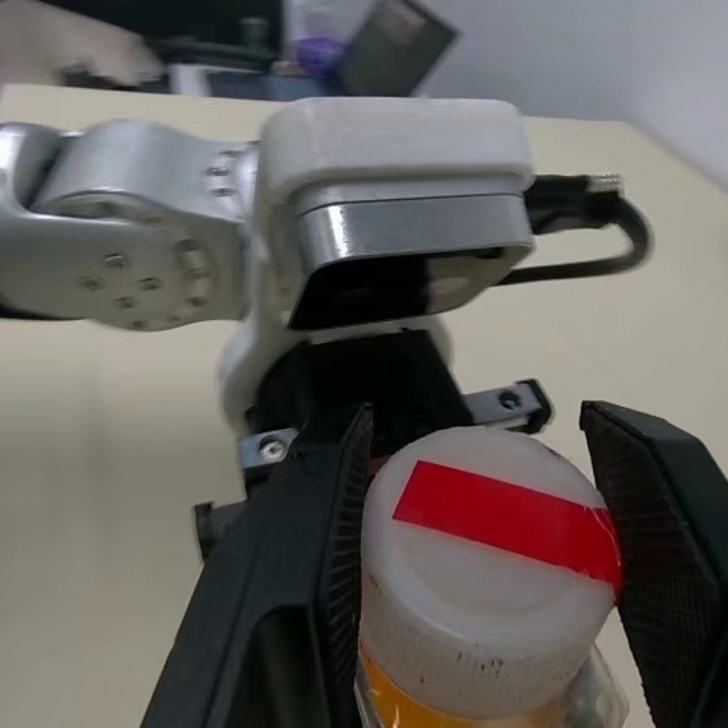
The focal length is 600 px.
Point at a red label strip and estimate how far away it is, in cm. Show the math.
Pixel: (490, 511)
Opposite edges: (406, 484), (618, 553)
Apparent span = sqrt((618 - 406)^2 + (553 - 484)^2) = 223 px
True span: about 3.1 cm
Depth = focal length * true span / apparent span = 600 * 3.1 / 223 = 8.3 cm
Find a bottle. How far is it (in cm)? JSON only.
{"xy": [490, 557], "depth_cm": 8.1}
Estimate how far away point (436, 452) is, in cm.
9.3
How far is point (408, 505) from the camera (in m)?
0.09
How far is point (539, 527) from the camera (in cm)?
8.4
